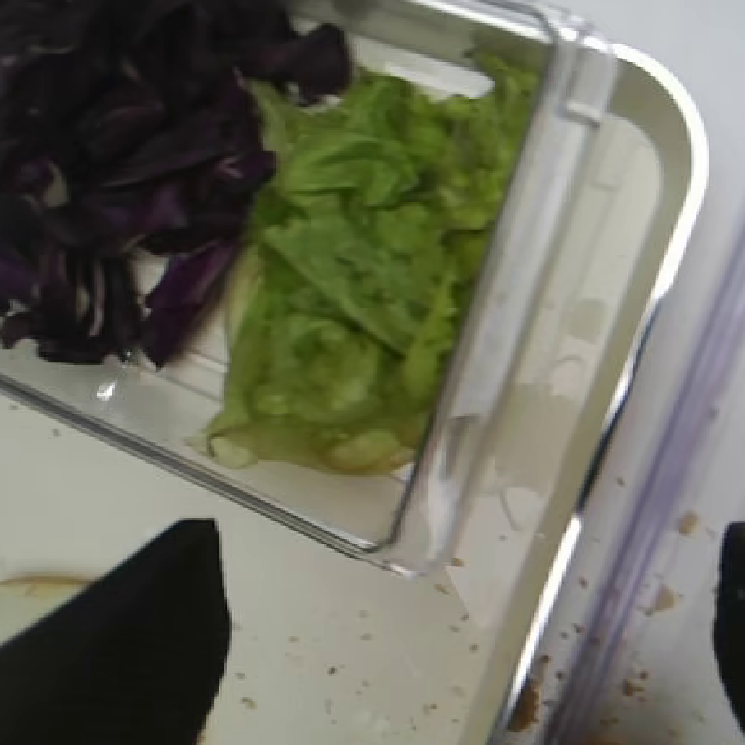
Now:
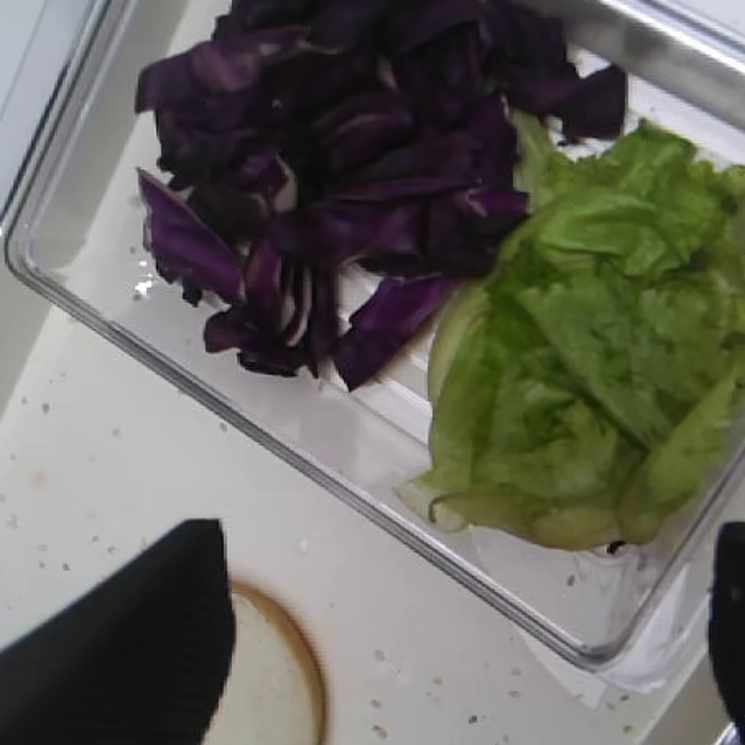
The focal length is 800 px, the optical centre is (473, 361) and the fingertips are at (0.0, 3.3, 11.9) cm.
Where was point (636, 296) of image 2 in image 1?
[372, 219]
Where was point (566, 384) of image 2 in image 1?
[330, 314]
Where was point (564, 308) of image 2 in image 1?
[306, 240]
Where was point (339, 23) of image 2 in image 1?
[66, 26]
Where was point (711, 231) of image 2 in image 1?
[436, 154]
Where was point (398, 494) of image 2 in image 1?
[189, 442]
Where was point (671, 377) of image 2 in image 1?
[416, 287]
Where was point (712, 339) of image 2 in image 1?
[432, 240]
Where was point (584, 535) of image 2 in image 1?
[381, 457]
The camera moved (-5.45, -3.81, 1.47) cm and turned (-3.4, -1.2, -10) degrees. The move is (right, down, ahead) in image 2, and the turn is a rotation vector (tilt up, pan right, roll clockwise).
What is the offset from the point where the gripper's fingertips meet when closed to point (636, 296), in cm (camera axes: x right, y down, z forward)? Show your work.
In image 1: (372, 219)
Lens distortion: small
Without the rotation = (372, 219) rotated by (3.4, 1.2, 10) degrees = (418, 156)
Shift in x = 418 - 636 = -218 px
Pixels from centre = 418 - 473 = -55 px
Depth = (focal length × move right - pixels from centre × move ahead) / shift = (800 × (-5.45) - (-55) × 1.47) / (-218) = (-4360 - (-80.85)) / (-218) = -4279.15 / (-218) = 19.6 cm
Right of the camera = (x - centre x) × depth / focal length = (636 - 473) × 19.6 / 800 = 4.0 cm
Down from the camera = (y - centre y) × depth / focal length = (296 - 361) × 19.6 / 800 = -1.6 cm
From the fingertips = (right, down, depth) - fingertips = (4.0, -1.6, 19.6) - (0.0, 3.3, 11.9) = (4.0, -4.9, 7.7) cm
Between the fingers? no
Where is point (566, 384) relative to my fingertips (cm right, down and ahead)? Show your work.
In image 1: (330, 314)
Lens distortion: small
Without the rotation = (330, 314) rotated by (3.4, 1.2, 10) degrees = (361, 244)
Shift in x = 361 - 566 = -205 px
Pixels from centre = 361 - 473 = -112 px
Depth = (focal length × move right - pixels from centre × move ahead) / shift = (800 × (-5.45) - (-112) × 1.47) / (-205) = (-4360 - (-164.64)) / (-205) = -4195.36 / (-205) = 20.5 cm
Right of the camera = (x - centre x) × depth / focal length = (566 - 473) × 20.5 / 800 = 2.4 cm
Down from the camera = (y - centre y) × depth / focal length = (384 - 361) × 20.5 / 800 = 0.6 cm
From the fingertips = (right, down, depth) - fingertips = (2.4, 0.6, 20.5) - (0.0, 3.3, 11.9) = (2.4, -2.7, 8.6) cm
Between the fingers? no
